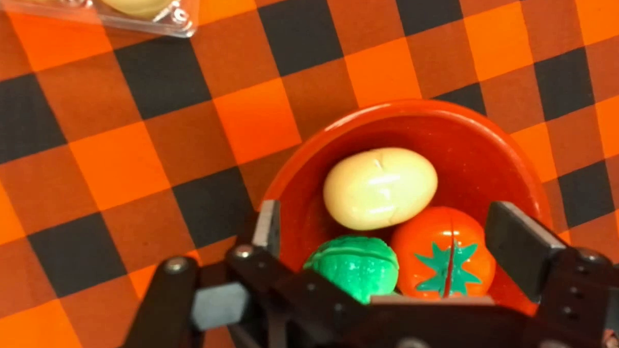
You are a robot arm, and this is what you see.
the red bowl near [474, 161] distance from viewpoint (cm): 21
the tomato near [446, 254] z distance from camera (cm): 21
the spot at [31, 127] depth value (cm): 21
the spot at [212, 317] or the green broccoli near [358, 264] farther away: green broccoli near [358, 264]
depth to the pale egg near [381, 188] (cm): 20
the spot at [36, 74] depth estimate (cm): 20
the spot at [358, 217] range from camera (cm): 20
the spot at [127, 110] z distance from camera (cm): 21
